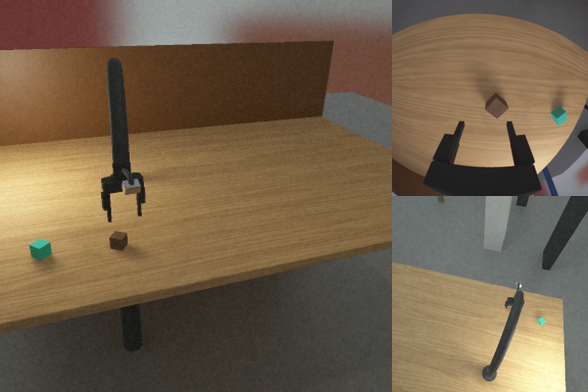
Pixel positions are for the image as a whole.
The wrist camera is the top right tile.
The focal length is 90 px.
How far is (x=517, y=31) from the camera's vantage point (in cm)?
17.4

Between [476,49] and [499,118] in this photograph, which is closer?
[476,49]

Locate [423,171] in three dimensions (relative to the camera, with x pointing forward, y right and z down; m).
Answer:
(0.489, -0.584, 0.640)

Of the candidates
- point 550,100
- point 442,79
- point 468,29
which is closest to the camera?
point 468,29

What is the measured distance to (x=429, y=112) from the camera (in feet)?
0.833

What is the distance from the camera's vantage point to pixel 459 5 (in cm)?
70.1

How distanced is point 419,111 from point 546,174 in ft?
6.005

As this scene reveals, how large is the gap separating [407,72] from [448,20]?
19.5 cm

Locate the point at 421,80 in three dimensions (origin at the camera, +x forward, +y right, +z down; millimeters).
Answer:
(215, -197, -51)

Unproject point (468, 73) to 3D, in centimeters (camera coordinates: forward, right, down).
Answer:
(21.2, -5.1, -5.8)

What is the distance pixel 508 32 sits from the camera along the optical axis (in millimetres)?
176

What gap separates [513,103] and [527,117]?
68 millimetres

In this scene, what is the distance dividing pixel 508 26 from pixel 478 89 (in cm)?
17.1

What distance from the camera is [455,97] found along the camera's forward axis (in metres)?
0.235

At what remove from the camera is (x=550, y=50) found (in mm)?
187

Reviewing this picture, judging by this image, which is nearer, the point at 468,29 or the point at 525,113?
the point at 468,29

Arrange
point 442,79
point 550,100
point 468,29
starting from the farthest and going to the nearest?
1. point 550,100
2. point 442,79
3. point 468,29

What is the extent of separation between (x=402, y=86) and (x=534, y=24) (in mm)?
437

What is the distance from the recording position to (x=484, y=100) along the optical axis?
23.8 centimetres

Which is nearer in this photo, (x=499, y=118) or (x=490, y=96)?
(x=490, y=96)

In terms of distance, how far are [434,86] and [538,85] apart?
0.907 ft

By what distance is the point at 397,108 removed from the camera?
0.823ft

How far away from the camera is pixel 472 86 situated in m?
0.224
